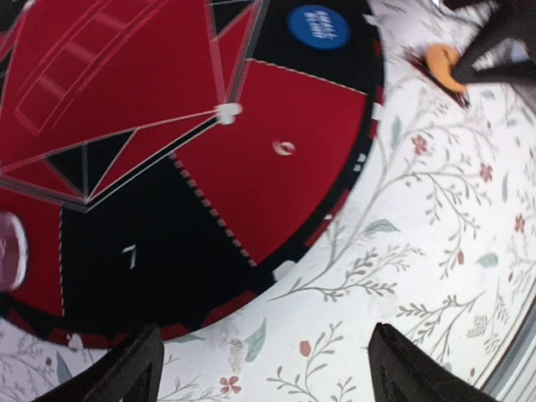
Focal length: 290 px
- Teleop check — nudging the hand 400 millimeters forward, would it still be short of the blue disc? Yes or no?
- No
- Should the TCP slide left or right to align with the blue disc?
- Right
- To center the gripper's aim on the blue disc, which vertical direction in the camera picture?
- Up
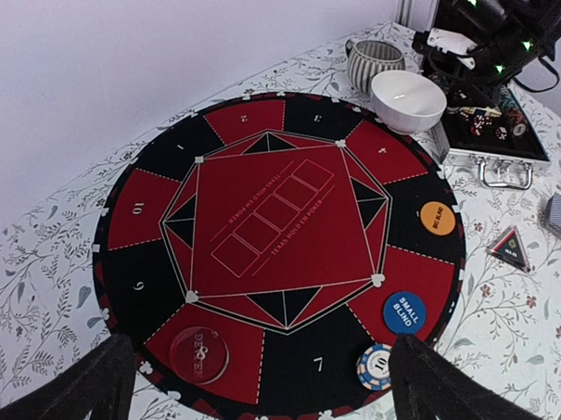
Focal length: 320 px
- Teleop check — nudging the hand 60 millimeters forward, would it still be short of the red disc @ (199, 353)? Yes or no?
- Yes
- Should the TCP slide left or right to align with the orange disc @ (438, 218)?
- Right
